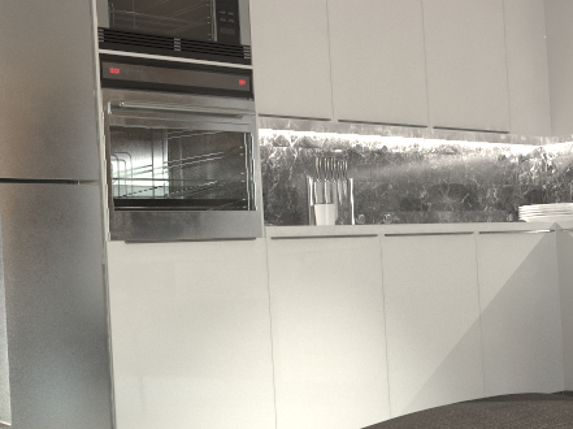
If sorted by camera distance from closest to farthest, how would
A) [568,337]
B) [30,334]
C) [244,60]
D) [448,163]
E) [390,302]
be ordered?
[30,334], [244,60], [390,302], [568,337], [448,163]

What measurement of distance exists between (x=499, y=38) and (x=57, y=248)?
287cm

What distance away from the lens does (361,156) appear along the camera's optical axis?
561 centimetres

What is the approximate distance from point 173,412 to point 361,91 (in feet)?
5.93

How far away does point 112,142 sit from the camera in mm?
4070

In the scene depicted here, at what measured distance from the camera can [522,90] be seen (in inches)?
233

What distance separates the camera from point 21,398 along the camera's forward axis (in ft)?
12.4

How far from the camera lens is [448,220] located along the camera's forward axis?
598cm

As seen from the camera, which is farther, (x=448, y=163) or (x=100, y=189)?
(x=448, y=163)

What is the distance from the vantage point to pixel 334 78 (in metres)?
5.08

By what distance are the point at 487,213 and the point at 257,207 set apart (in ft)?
6.96

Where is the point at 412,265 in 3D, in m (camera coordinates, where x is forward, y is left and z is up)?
(4.95, -0.55, -0.22)

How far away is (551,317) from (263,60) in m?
1.95

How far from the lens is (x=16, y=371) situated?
376cm

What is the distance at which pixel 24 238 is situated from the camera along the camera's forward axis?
150 inches

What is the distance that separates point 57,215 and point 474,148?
2884 millimetres

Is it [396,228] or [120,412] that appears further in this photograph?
[396,228]

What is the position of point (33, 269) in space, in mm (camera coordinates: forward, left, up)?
(3830, 815, -182)

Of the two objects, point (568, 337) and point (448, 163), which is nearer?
point (568, 337)

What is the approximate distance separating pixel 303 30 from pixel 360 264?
1.05m

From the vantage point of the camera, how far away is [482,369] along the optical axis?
17.0 feet

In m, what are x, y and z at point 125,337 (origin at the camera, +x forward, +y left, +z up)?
(4.03, 0.55, -0.43)

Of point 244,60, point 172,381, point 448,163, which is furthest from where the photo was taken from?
point 448,163
